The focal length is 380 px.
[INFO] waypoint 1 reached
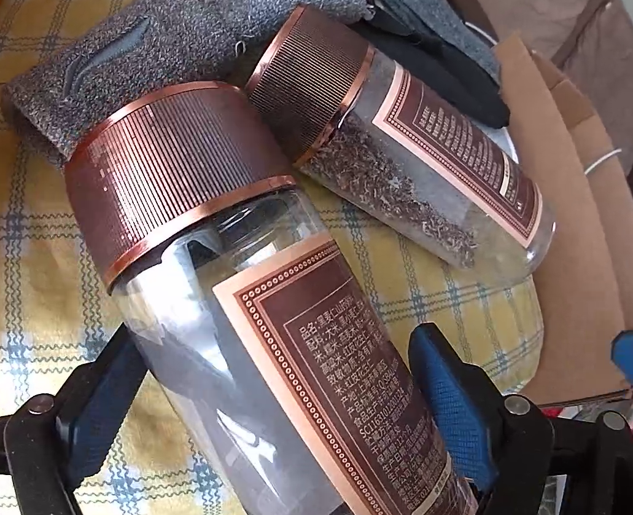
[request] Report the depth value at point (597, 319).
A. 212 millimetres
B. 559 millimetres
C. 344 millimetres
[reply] A
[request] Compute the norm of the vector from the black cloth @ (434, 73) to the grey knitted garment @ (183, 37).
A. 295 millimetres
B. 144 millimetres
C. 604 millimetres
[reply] B
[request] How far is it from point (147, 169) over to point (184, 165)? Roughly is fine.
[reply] 8 millimetres
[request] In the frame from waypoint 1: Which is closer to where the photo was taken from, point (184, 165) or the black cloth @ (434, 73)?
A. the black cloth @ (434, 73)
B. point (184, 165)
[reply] B
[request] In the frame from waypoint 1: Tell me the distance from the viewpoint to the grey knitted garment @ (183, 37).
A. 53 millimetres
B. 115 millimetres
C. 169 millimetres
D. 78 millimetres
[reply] B
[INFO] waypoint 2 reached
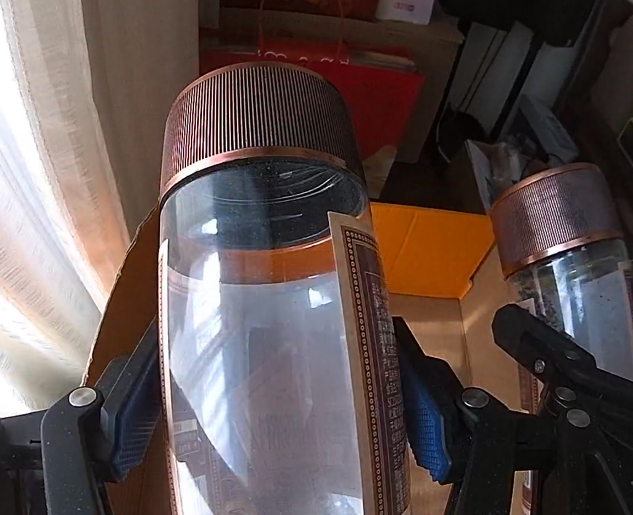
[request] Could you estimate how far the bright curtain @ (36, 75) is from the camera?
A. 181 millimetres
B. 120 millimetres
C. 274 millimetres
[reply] B
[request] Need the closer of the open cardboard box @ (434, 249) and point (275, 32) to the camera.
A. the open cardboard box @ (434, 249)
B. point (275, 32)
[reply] A
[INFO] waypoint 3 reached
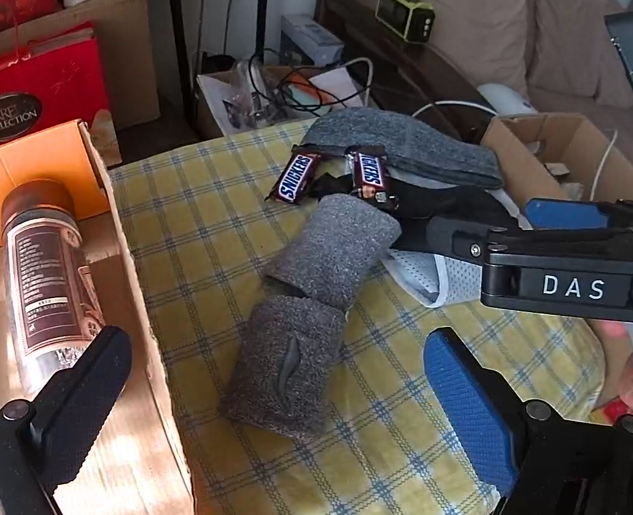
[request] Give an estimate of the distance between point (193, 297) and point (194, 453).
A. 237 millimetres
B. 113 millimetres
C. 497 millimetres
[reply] B
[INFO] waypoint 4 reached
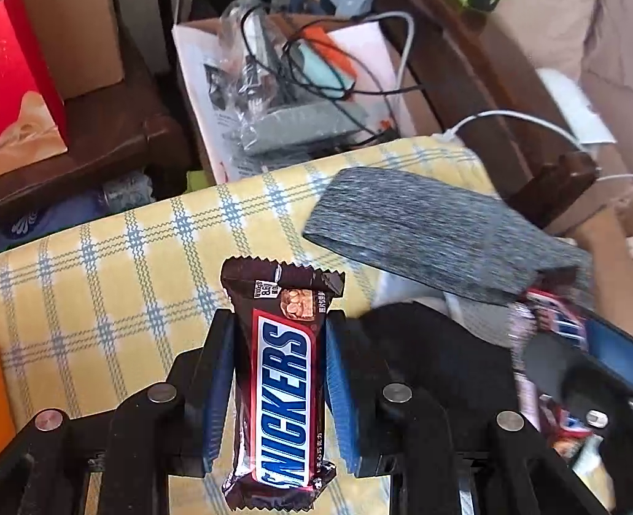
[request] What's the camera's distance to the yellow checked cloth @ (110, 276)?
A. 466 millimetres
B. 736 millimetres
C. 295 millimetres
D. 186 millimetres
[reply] D
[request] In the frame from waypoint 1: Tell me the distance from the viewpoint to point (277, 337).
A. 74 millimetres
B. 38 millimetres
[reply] A
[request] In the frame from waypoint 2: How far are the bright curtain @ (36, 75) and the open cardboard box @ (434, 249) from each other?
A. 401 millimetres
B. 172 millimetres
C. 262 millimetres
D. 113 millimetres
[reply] C
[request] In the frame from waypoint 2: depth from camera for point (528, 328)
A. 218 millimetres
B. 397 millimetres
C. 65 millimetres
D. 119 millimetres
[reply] D
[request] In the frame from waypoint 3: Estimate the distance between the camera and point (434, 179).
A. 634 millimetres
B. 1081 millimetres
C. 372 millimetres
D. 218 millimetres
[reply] C
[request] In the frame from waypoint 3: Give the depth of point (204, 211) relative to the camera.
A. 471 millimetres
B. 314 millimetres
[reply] B
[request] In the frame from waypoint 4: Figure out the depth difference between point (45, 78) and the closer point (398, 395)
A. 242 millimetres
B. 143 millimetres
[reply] A
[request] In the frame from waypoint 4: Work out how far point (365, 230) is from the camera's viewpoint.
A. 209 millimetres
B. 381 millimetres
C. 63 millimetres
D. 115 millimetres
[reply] A
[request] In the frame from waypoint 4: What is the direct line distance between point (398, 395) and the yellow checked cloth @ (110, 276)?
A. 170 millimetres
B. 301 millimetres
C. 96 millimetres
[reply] A
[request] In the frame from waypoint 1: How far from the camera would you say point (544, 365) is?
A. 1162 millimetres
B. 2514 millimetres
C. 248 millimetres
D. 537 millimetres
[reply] C
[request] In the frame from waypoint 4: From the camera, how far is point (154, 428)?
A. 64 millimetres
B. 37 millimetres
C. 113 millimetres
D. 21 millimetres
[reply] A
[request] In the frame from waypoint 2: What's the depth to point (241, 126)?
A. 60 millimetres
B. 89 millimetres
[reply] B
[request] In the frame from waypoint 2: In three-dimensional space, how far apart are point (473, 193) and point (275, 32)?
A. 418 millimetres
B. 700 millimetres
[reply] A
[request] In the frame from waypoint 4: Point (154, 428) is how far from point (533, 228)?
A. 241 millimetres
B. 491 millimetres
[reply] A
